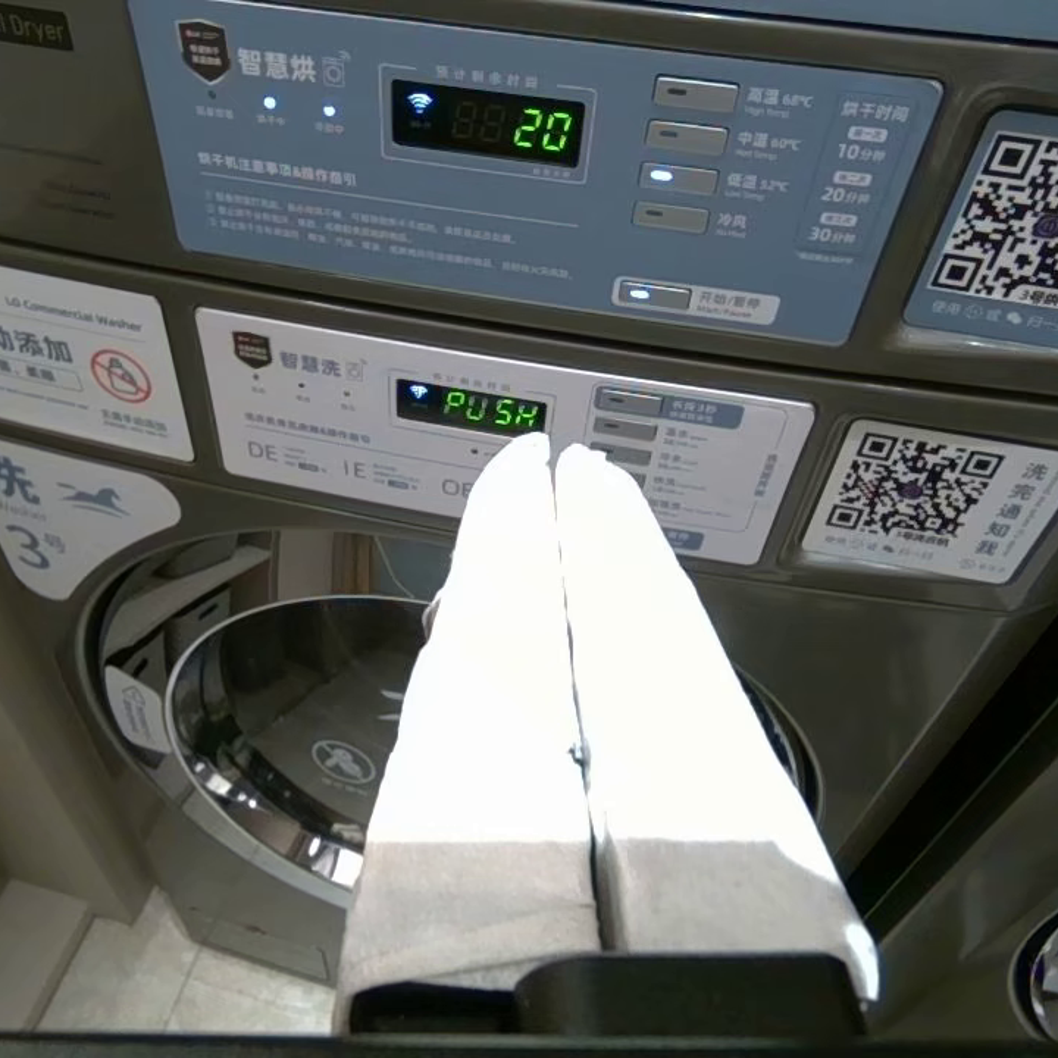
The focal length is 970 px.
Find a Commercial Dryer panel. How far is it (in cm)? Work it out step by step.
Pixel: (538, 163)
Endpoints: (157, 131), (895, 213)
Size in pixels = sqrt((895 - 157)^2 + (213 - 131)^2) = 743 px
Actual size: about 27.4 cm
Depth = focal length * actual size / size in pixels = 970 * 27.4 / 743 = 35.8 cm
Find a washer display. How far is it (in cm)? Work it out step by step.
Pixel: (469, 407)
Endpoints: (396, 398), (545, 423)
Size in pixels = sqrt((545 - 396)^2 + (423 - 398)^2) = 151 px
Actual size: about 6.9 cm
Depth = focal length * actual size / size in pixels = 970 * 6.9 / 151 = 44.3 cm
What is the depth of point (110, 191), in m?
0.397
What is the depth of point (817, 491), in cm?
44.5
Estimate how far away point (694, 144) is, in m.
0.333
